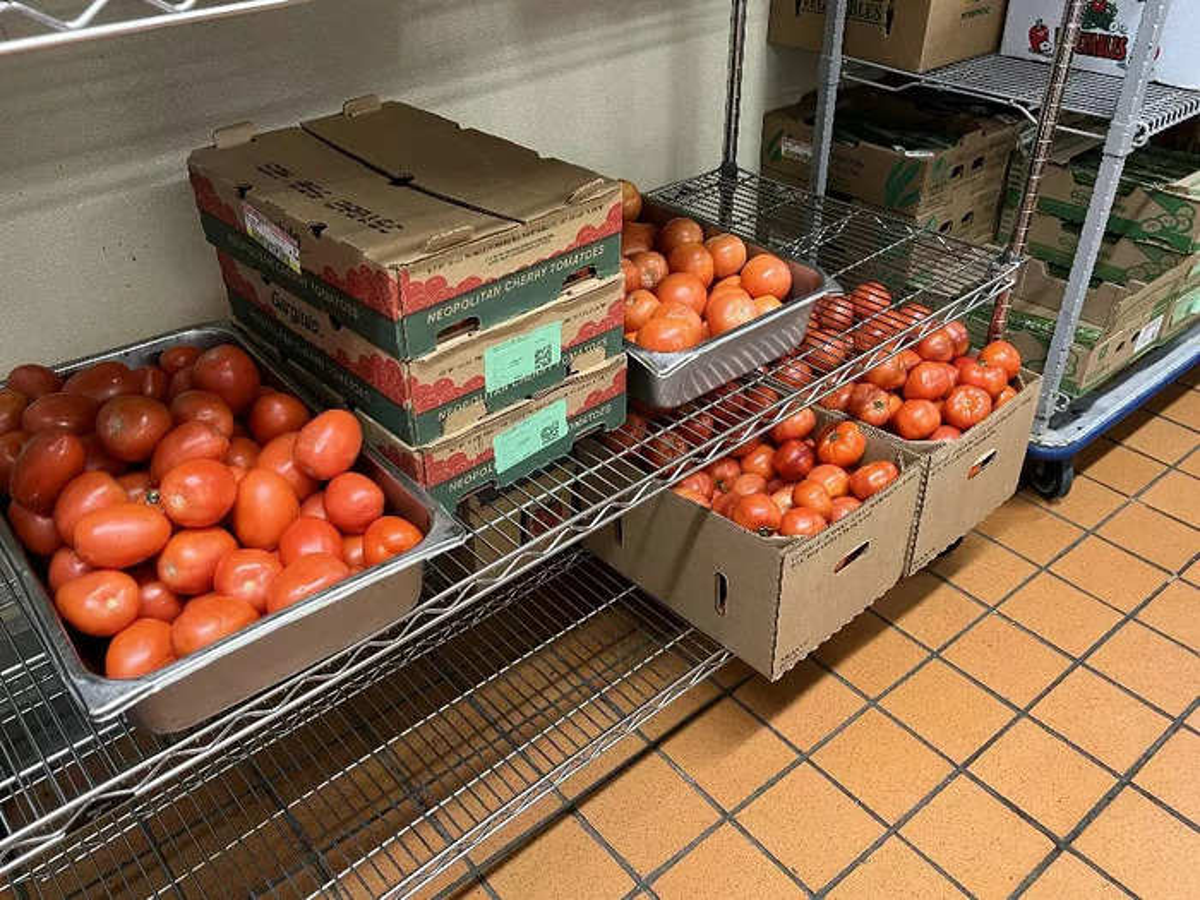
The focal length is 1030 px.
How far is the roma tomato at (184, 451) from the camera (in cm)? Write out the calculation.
Endpoints: (150, 464), (229, 437)
Real size ~ 9.7 cm
Apparent size = sqrt((229 - 150)**2 + (464 - 437)**2) = 83 px
Distance from the camera = focal length * real size / apparent size = 1030 * 9.7 / 83 = 120.4 cm
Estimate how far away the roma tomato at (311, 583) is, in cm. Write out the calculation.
Endpoints: (266, 610), (349, 567)
Real size ~ 9.8 cm
Apparent size = sqrt((349 - 266)**2 + (610 - 567)**2) = 93 px
Distance from the camera = focal length * real size / apparent size = 1030 * 9.8 / 93 = 108.5 cm
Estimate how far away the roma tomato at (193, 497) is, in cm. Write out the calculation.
Endpoints: (158, 493), (237, 493)
Real size ~ 8.6 cm
Apparent size = 237 - 158 = 79 px
Distance from the camera = focal length * real size / apparent size = 1030 * 8.6 / 79 = 112.1 cm
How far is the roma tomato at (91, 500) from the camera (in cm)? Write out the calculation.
Endpoints: (55, 528), (116, 479)
Real size ~ 8.6 cm
Apparent size = sqrt((116 - 55)**2 + (528 - 479)**2) = 78 px
Distance from the camera = focal length * real size / apparent size = 1030 * 8.6 / 78 = 113.6 cm
